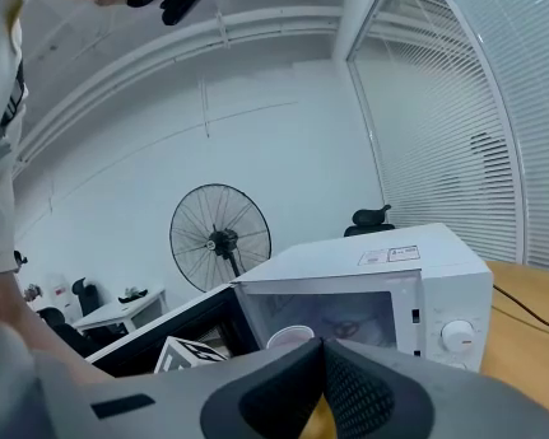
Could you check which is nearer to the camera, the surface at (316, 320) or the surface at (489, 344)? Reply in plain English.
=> In this photo, of the surface at (316, 320) and the surface at (489, 344), the one closer to the camera is the surface at (489, 344).
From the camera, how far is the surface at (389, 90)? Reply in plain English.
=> In camera coordinates, the surface at (389, 90) has a depth of 43.6 in.
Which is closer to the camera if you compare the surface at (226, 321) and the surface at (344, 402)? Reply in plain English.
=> Checking the surface at (226, 321) against the surface at (344, 402), the one with less depth is the surface at (344, 402).
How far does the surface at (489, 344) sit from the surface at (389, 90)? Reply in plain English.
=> A string stretched from the surface at (389, 90) to the surface at (489, 344) would measure 61.7 in.
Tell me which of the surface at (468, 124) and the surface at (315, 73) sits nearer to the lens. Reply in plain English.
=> Between the surface at (468, 124) and the surface at (315, 73), the one more in the foreground is the surface at (468, 124).
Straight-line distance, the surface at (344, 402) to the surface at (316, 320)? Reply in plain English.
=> The surface at (344, 402) and the surface at (316, 320) sit about 18.7 in from each other.
